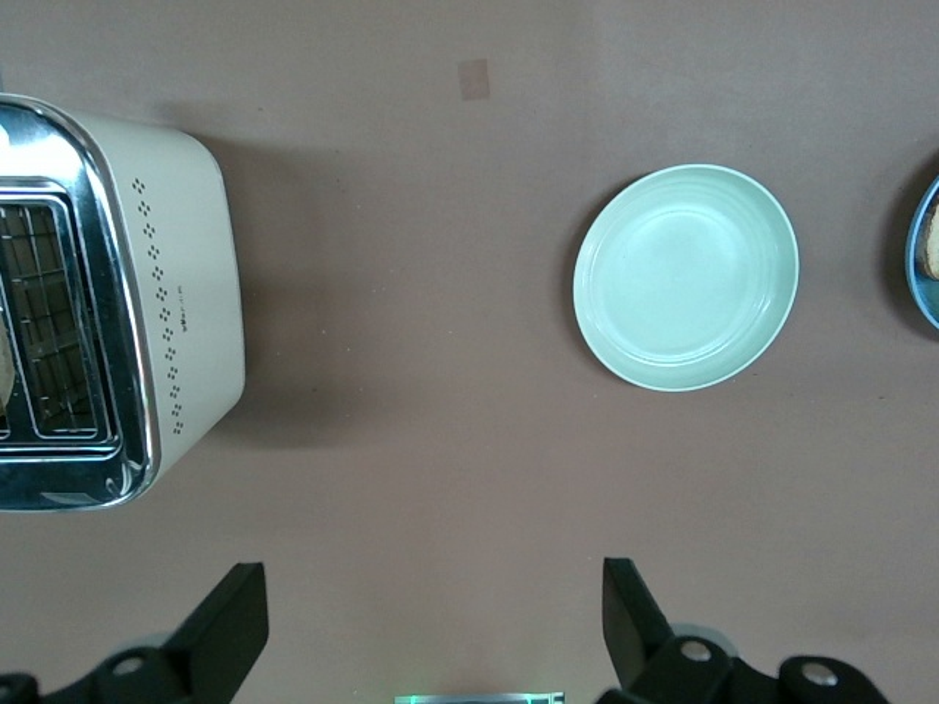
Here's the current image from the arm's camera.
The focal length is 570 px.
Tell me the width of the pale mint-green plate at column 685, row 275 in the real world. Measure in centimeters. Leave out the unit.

20

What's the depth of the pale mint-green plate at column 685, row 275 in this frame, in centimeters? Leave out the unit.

51

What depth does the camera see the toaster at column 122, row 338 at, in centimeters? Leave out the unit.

33

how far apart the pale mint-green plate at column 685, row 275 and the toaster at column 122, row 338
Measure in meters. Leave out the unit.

0.44

